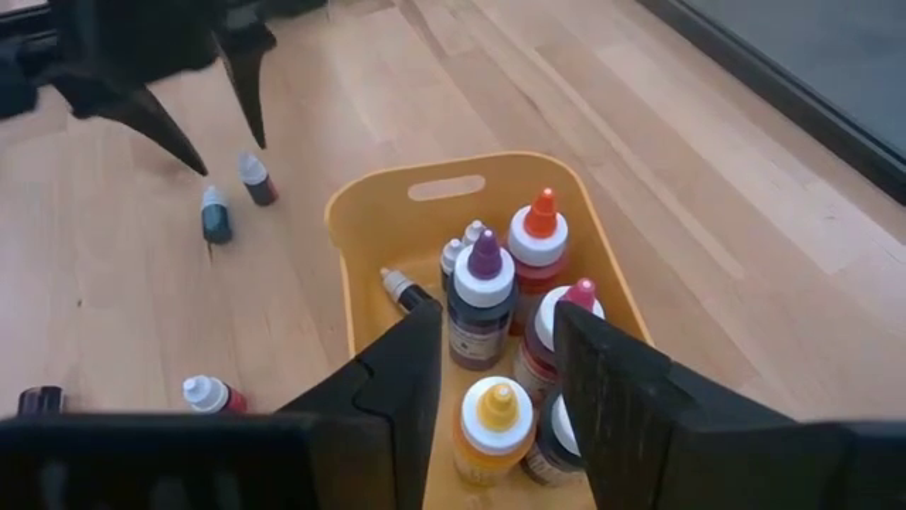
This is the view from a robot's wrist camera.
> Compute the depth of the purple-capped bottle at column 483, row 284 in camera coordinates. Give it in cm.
20.2 centimetres, roughly.
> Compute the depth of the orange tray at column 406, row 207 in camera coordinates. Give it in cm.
27.8 centimetres, roughly.
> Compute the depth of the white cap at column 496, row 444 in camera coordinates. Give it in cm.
16.8 centimetres, roughly.
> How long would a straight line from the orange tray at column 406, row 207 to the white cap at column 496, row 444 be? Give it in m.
About 0.154 metres, straight-line.
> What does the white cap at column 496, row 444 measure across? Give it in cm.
My estimate is 2.7 centimetres.
